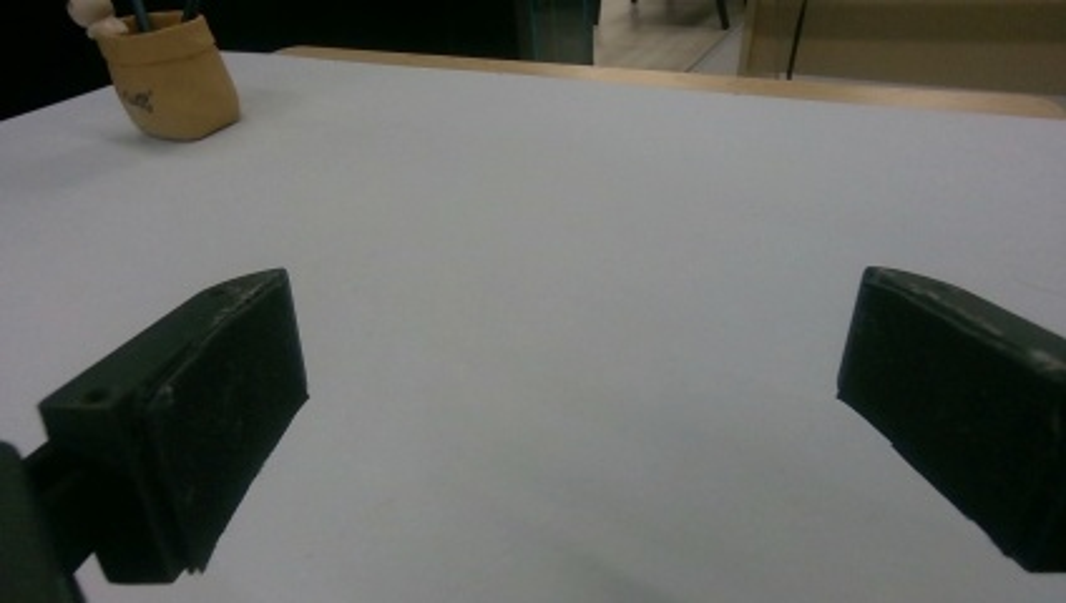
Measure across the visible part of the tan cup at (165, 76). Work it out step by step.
Real span ~ 8.0 cm
Opposite edges: (118, 96), (218, 54)
Apparent span = sqrt((218 - 118)**2 + (96 - 54)**2) = 108 px
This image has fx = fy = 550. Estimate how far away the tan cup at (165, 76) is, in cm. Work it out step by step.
Distance = focal length * real span / apparent span = 550 * 8.0 / 108 = 40.7 cm
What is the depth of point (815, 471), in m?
0.158
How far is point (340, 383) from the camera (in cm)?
20.4
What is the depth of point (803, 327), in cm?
20.3
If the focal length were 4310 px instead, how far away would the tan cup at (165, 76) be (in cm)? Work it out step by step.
Distance = focal length * real span / apparent span = 4310 * 8.0 / 108 = 319.3 cm
